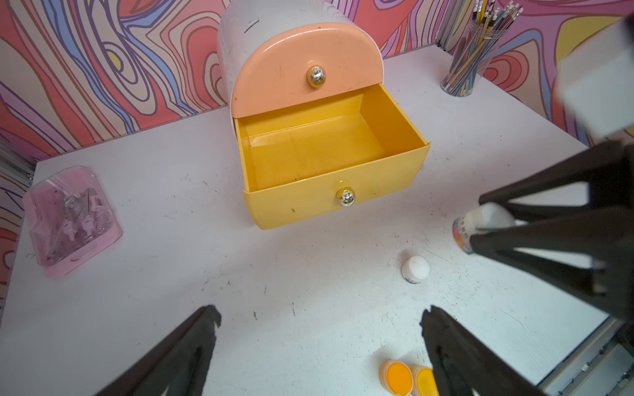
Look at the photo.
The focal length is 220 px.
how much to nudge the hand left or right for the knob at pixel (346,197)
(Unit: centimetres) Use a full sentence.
The lateral shift required before the jaws line up with the knob at pixel (346,197) is 3.4 centimetres to the right.
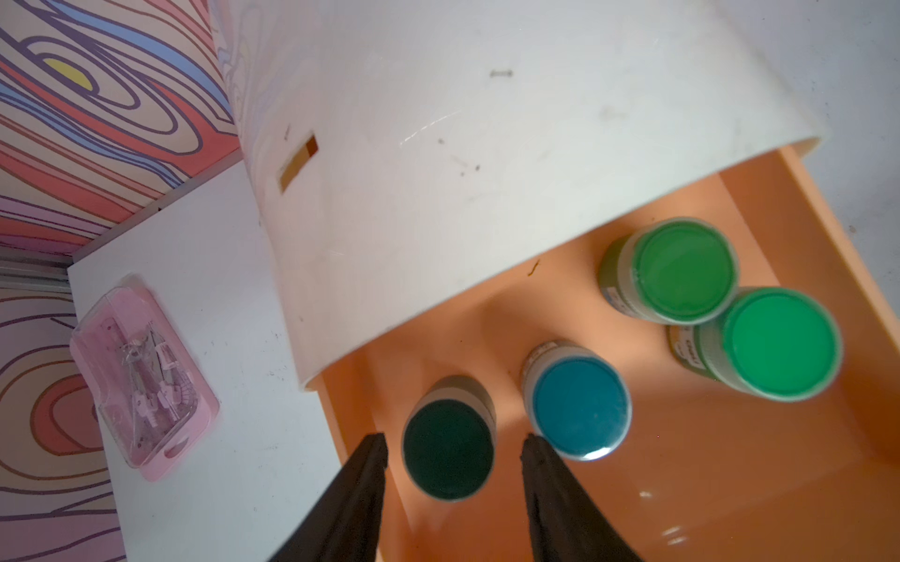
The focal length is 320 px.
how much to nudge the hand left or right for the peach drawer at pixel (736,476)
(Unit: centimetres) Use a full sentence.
The lateral shift required before the jaws line up with the peach drawer at pixel (736,476) is 11.3 centimetres to the right.
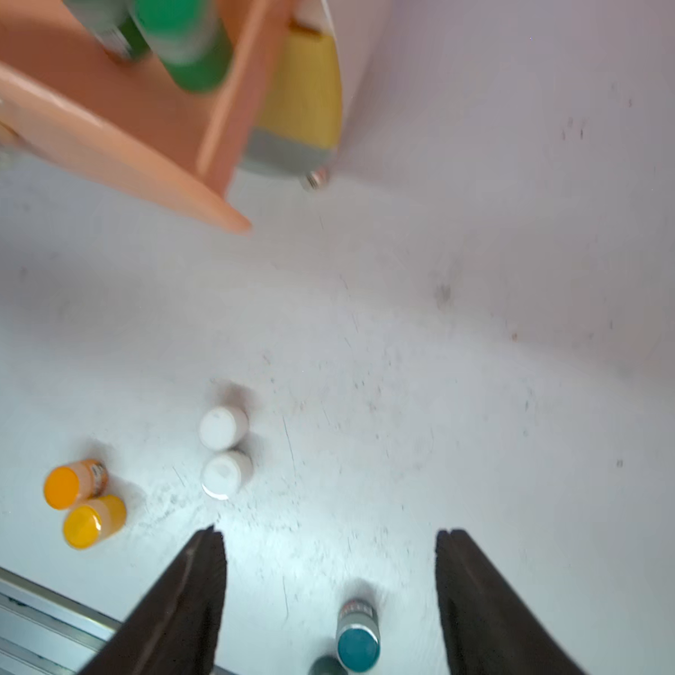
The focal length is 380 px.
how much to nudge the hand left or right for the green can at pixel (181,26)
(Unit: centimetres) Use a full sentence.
The lateral shift required before the jaws line up with the green can at pixel (181,26) is 6.6 centimetres to the left.
